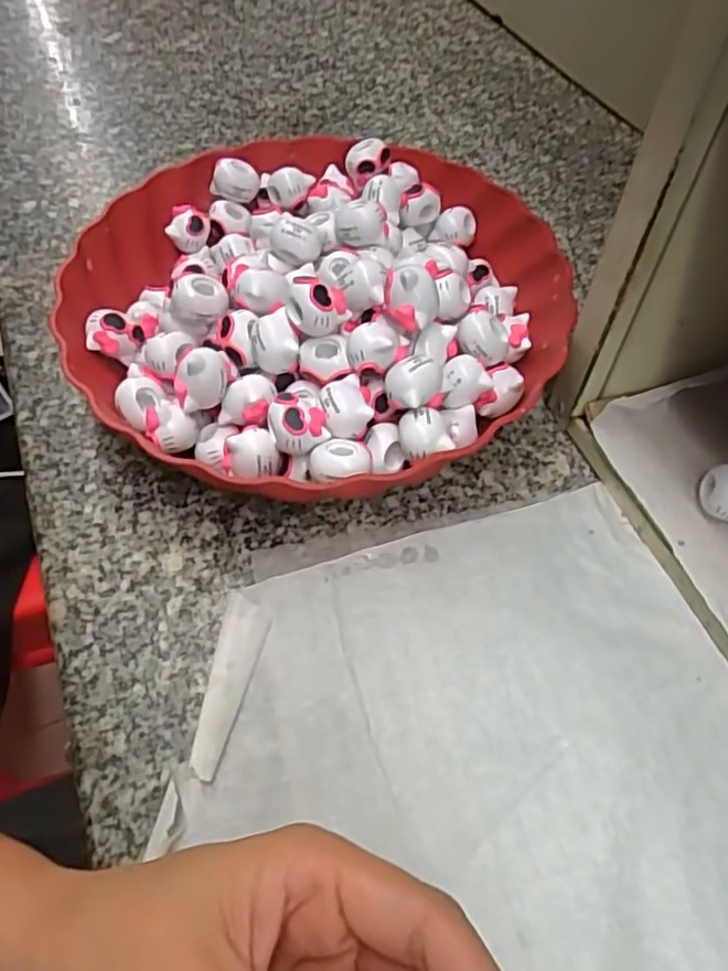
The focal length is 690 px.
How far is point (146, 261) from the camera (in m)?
0.306
